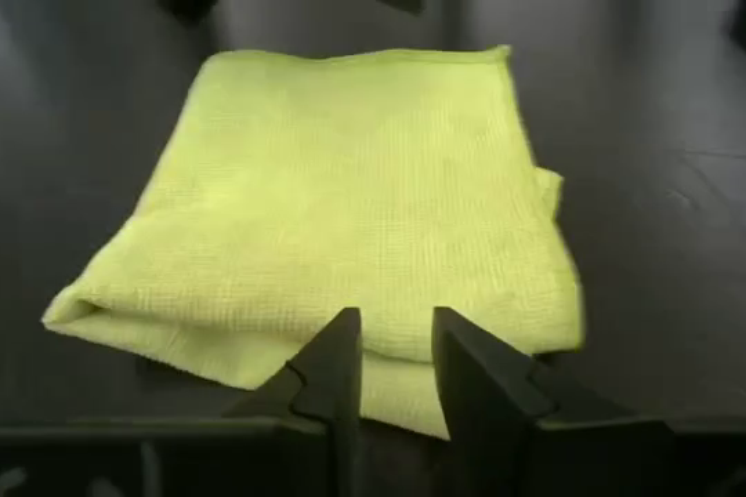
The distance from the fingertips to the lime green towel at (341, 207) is 9.7 centimeters.
